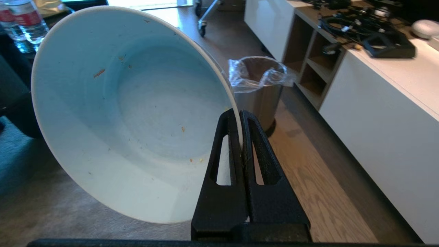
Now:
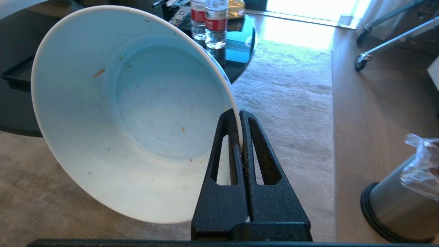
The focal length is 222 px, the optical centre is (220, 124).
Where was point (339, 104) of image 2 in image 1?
hidden
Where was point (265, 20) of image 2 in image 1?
hidden
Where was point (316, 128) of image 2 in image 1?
hidden
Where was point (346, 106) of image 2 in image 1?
hidden
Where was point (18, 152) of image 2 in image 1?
out of view
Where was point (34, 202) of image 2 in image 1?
out of view
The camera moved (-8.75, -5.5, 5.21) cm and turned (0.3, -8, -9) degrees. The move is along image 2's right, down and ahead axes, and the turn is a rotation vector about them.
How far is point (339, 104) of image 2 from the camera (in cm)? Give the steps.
Match in image 1: hidden, so can't triangulate
Depth by eye ~ 118.9 cm
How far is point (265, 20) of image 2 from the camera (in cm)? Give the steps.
Match in image 1: hidden, so can't triangulate
Depth by eye ~ 187.1 cm
